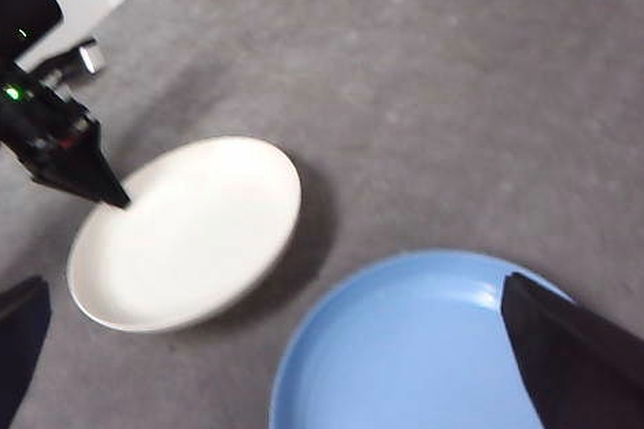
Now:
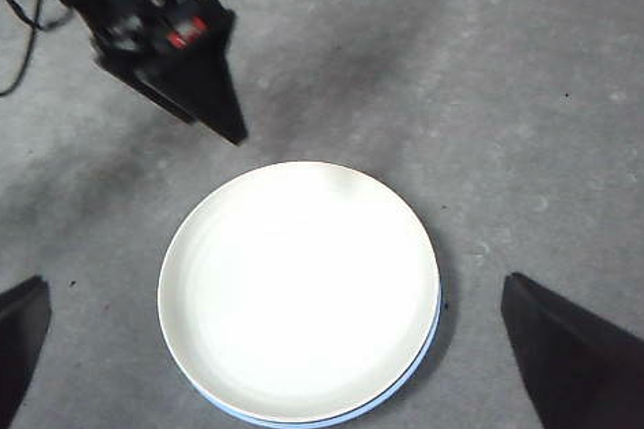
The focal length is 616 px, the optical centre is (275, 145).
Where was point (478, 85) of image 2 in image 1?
out of view
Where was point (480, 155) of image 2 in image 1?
out of view
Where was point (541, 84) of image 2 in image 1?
out of view
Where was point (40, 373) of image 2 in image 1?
out of view
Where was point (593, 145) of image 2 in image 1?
out of view
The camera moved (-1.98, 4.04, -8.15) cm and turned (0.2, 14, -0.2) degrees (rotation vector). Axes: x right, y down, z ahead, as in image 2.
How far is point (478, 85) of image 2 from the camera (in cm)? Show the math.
Same point in image 1: out of view, so can't triangulate
Depth ≈ 58.3 cm
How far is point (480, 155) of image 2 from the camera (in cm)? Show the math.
Same point in image 1: out of view, so can't triangulate
Depth ≈ 52.9 cm
